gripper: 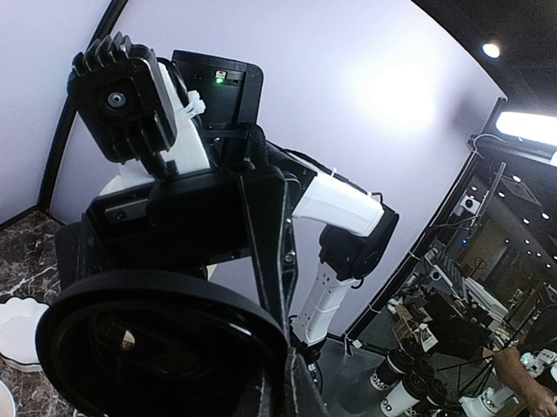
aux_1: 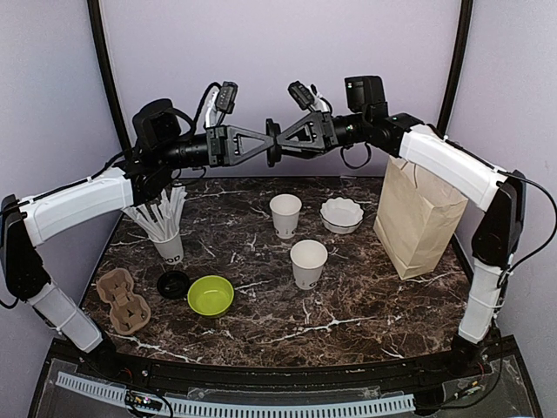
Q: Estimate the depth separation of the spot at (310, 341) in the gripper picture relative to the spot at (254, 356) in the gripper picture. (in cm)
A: 46.9 centimeters
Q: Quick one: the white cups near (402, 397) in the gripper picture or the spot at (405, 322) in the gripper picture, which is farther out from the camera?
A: The spot at (405, 322) in the gripper picture
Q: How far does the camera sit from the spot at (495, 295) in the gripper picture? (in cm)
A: 392.4 centimeters
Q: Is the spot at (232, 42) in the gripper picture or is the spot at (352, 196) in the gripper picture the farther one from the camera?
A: The spot at (232, 42) in the gripper picture
